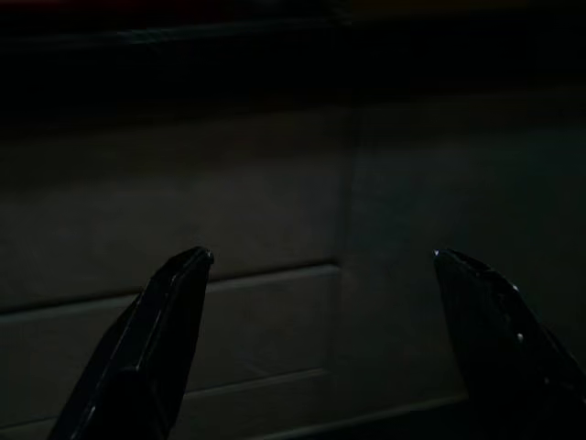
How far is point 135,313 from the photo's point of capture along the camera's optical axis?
0.248 feet

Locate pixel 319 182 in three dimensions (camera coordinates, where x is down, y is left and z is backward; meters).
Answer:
(-0.031, -0.021, -0.352)

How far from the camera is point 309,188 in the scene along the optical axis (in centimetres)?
35.3

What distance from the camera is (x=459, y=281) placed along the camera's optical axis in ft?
0.303

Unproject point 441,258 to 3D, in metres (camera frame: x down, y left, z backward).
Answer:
(0.012, -0.040, -0.103)

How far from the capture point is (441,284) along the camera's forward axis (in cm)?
10.3

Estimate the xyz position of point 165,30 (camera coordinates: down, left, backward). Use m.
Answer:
(-0.118, 0.084, -0.239)

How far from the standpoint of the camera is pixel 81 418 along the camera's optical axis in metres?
0.059

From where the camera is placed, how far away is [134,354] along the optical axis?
0.217 ft

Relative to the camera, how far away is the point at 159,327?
72mm

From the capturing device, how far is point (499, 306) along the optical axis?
0.078 metres

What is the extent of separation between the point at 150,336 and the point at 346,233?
1.082 ft

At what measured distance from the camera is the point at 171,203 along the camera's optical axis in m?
0.328
